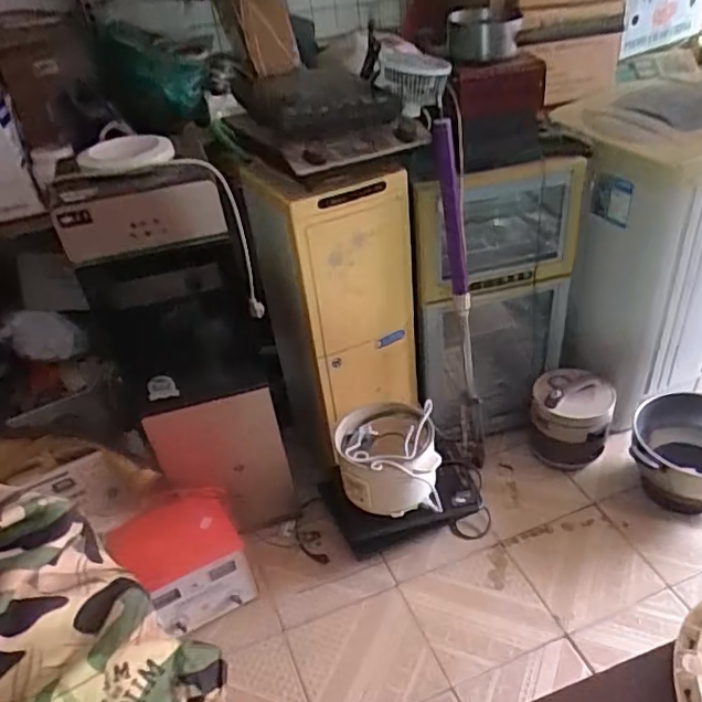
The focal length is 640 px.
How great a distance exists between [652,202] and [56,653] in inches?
54.39

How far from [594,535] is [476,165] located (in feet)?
2.915

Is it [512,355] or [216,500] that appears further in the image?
[512,355]

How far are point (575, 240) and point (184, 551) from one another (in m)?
1.099

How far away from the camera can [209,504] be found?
1.444m

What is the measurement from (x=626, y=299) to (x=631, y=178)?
34.5 cm

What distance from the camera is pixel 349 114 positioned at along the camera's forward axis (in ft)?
3.665

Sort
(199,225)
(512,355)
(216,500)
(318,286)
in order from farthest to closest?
(512,355), (216,500), (318,286), (199,225)

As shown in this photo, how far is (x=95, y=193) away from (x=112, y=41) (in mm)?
395

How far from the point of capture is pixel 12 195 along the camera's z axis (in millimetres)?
1551

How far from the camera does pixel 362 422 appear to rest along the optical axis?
146.9 cm

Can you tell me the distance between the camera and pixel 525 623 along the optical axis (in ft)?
4.276

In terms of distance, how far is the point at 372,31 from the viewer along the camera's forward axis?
3.730 ft

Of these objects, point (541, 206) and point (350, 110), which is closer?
point (350, 110)

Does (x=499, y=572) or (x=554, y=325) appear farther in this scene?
(x=554, y=325)

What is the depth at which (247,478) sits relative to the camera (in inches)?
58.27

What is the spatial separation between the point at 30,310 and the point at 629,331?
4.859 feet

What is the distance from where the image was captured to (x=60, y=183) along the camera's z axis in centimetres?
106.2

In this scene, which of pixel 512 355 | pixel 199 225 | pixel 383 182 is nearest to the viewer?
pixel 199 225

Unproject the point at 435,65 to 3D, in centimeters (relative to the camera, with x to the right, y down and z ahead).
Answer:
(13.7, -43.4, 108.3)

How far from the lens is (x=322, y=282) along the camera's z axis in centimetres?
132.8

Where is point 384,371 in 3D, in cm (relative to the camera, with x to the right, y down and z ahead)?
(8.1, 5.4, 147.6)

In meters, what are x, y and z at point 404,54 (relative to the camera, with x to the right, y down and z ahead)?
(0.090, -0.453, 1.094)
